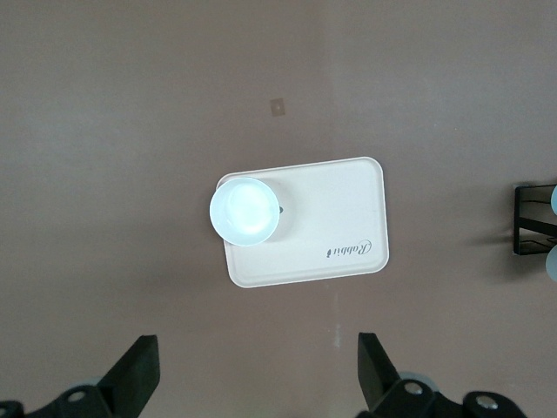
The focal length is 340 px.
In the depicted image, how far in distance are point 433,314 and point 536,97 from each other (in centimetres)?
44.3

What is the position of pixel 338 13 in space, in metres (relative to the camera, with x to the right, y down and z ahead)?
(0.098, -0.344, 0.578)

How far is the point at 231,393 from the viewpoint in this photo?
0.692 m

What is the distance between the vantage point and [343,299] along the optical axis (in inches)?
25.98

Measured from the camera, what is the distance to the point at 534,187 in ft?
2.035

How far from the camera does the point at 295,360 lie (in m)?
0.681

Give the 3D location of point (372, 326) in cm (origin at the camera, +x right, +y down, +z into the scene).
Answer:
(18.1, 22.7, 66.9)

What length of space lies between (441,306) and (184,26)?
27.86 inches

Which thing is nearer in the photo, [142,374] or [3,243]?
[142,374]

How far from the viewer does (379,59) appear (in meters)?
0.590

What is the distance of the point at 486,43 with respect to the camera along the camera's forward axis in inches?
23.05

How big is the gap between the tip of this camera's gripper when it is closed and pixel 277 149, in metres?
0.484

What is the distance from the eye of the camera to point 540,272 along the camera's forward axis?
0.652 metres

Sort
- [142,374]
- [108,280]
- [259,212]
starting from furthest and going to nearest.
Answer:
[108,280]
[259,212]
[142,374]

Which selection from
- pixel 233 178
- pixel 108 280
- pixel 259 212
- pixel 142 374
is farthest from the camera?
pixel 108 280

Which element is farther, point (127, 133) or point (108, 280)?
point (108, 280)

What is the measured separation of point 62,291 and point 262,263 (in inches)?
15.72

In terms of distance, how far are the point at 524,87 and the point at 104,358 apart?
953 mm

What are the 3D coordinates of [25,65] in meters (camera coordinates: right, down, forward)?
(-0.452, -0.260, 0.592)

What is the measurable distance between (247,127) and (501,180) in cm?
48.1

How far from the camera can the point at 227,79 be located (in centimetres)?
59.5

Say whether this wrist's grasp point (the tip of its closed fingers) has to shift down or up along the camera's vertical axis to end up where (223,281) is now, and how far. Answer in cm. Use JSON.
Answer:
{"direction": "down", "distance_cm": 7.1}

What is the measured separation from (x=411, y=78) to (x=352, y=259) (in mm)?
343

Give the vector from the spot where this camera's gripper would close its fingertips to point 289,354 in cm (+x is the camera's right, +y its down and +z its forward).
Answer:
(2.7, 22.4, 51.4)

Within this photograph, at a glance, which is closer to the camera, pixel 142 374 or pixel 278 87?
pixel 142 374

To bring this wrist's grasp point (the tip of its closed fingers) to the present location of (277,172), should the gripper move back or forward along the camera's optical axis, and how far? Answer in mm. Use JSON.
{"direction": "forward", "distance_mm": 456}

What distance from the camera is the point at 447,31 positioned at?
58.2 cm
